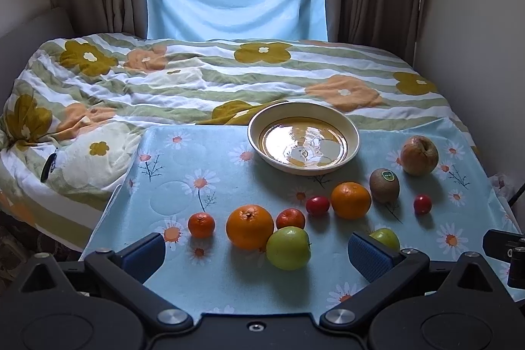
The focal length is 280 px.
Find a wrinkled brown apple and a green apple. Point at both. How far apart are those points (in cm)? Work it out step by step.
Wrinkled brown apple: at (418, 153), depth ≈ 41.3 cm
Green apple: at (289, 252), depth ≈ 31.5 cm
Gap across the image ≈ 26.0 cm
Depth gap = 41.3 - 31.5 = 9.8 cm
Total distance = √(gap across the image² + depth gap²) = √(26.0² + 9.8²) = 27.8 cm
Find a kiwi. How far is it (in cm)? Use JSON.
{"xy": [384, 185], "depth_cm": 39.5}
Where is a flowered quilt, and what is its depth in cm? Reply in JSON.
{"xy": [84, 99], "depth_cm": 100.2}
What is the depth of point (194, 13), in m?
1.532
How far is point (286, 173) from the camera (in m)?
0.461
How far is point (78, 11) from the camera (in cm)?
128.6
